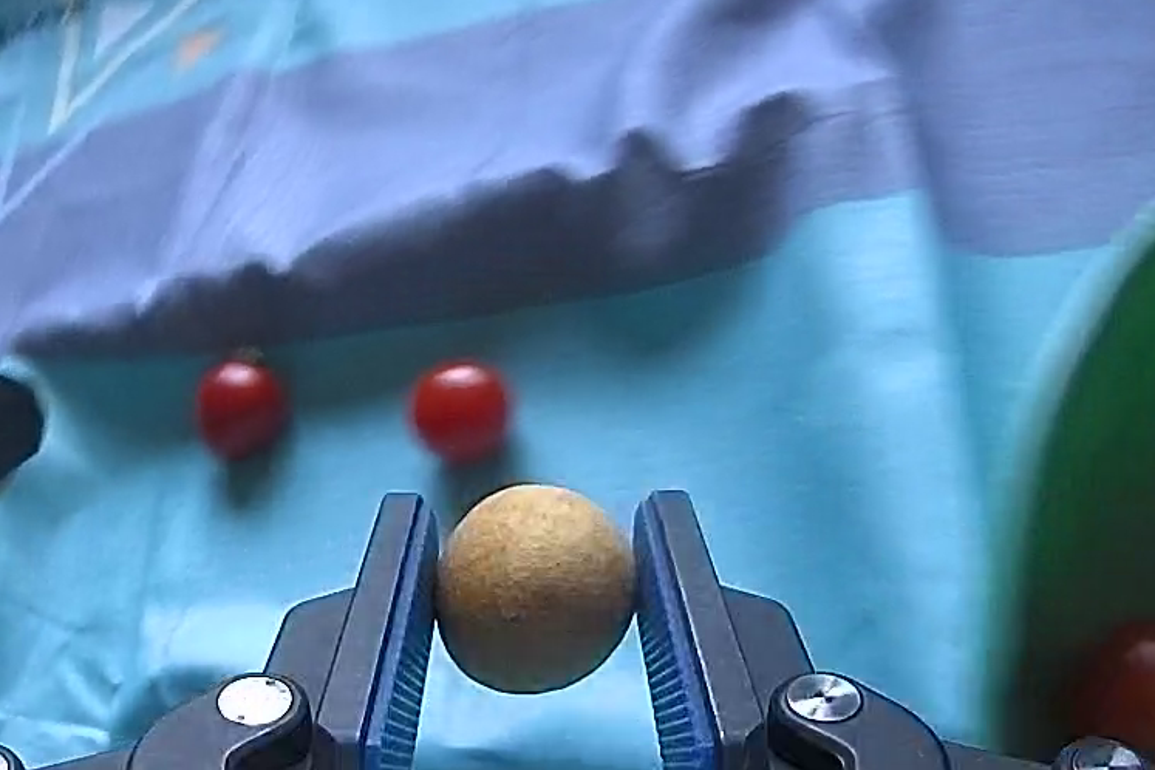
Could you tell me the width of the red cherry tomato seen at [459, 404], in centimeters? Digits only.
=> 2.6
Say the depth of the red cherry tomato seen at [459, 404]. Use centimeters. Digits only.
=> 24.4
